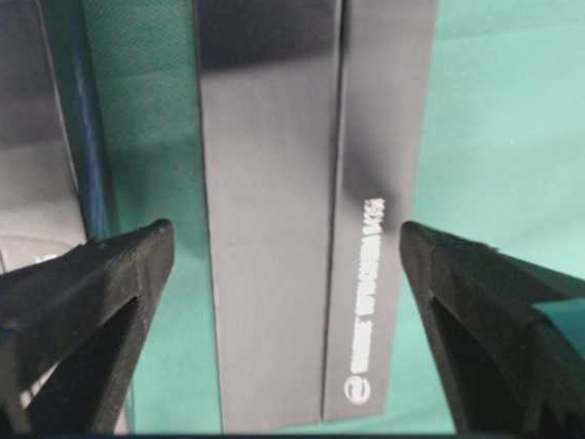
Quick one: depth of the spot at pixel <219, 246>? (in metres)
Answer:
0.168 m
Can you measure the spot at pixel <254, 95> to the spot at pixel <272, 304>? (in metres)
Answer:
0.061 m
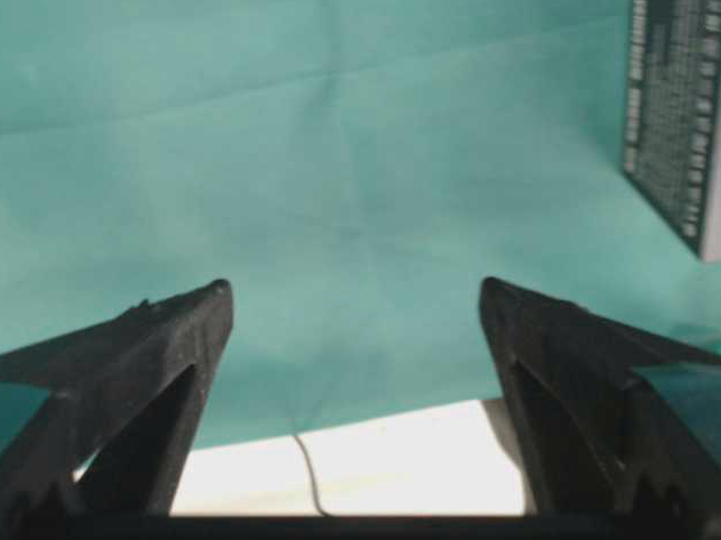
Quick one: depth of the spot at pixel <641, 270>? (in metres)
Answer:
0.432 m
Can you measure the spot at pixel <191, 110> to the spot at pixel <338, 347>? (in metres)
Answer:
0.167 m
